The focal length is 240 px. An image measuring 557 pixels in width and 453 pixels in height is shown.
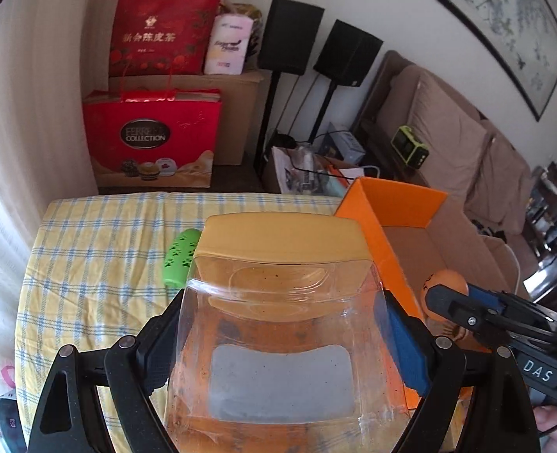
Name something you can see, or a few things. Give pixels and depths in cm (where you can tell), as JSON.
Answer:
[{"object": "yellow-orange lid", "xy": [283, 238], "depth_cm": 11.3}, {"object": "clear plastic jar", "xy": [283, 338]}]

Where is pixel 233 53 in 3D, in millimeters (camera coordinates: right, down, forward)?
(-112, -420, 469)

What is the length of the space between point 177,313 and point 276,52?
671 millimetres

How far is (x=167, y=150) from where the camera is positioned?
48.4cm

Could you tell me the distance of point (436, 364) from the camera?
0.060 m

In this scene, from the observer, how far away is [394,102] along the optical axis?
81.2 centimetres

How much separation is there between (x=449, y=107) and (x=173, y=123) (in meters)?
1.009

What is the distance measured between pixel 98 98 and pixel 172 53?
0.186 m

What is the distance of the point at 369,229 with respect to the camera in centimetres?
27.1

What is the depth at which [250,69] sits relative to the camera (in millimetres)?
566

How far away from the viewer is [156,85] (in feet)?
1.372

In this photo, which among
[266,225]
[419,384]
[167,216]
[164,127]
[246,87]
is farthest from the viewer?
[246,87]

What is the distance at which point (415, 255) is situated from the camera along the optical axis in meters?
0.376

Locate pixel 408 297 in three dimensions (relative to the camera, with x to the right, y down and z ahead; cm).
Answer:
(12.6, 6.9, 20.4)

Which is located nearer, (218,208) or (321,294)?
(321,294)

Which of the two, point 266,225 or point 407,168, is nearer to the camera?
point 266,225

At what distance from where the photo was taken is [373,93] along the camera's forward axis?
2.823 ft

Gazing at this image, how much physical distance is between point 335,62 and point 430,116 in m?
0.414
